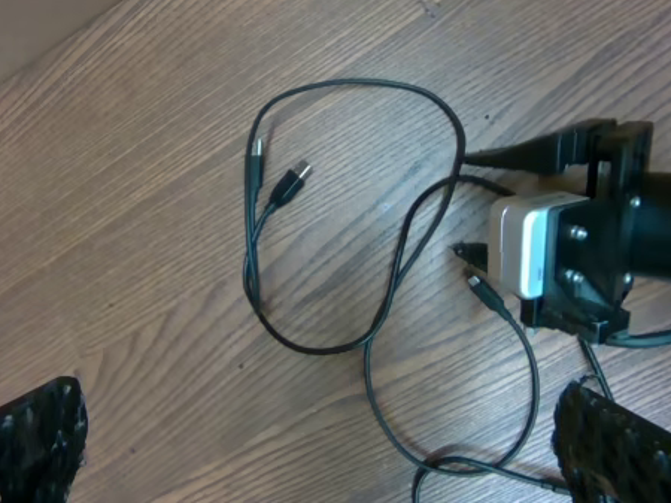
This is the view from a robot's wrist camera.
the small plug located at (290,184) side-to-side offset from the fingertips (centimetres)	2.8 left
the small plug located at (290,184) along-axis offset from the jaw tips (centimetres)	28.4
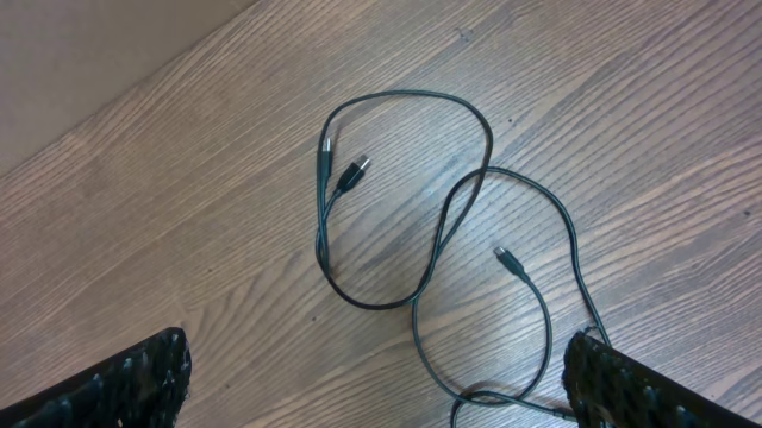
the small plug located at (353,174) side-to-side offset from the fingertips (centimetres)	2.8 left
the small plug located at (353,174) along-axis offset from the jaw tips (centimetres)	28.4
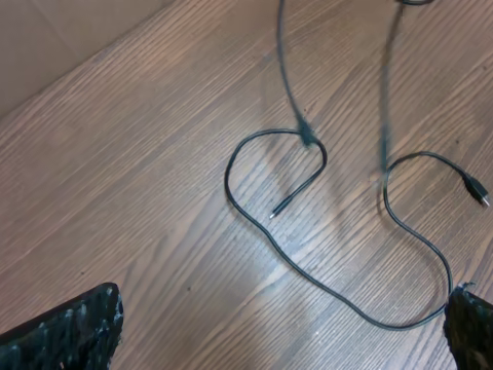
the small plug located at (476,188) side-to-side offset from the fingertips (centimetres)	24.9 right
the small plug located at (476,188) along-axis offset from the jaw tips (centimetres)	32.6
